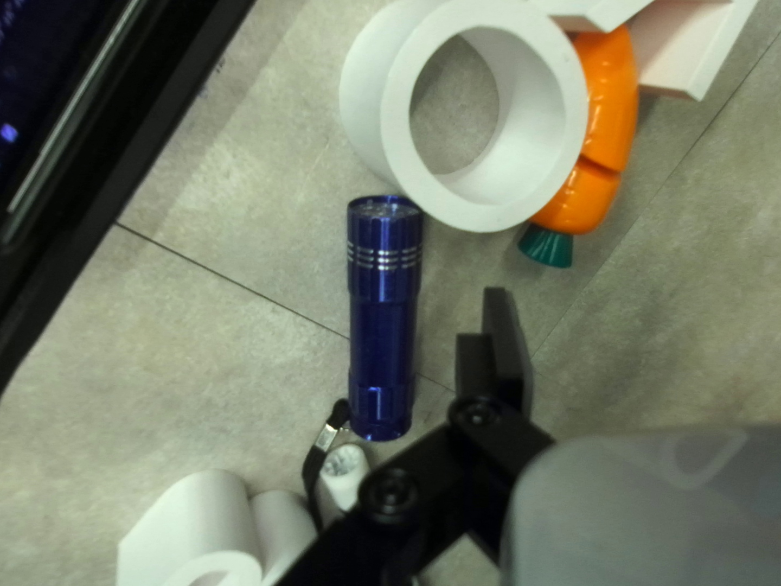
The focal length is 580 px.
1. Please work out how wide the blue flashlight is. Answer in a sentence.
It's about 0.022 m across.
2. How far off is the blue flashlight from whoever took this picture? Answer in a sentence.
That's 0.195 m.
3. Let me know the depth of the orange carrot. Tell me briefly.
Around 0.186 m.
4. Along whichever side is longest, how long is the blue flashlight? Answer in a sentence.
I'd guess 0.090 m.
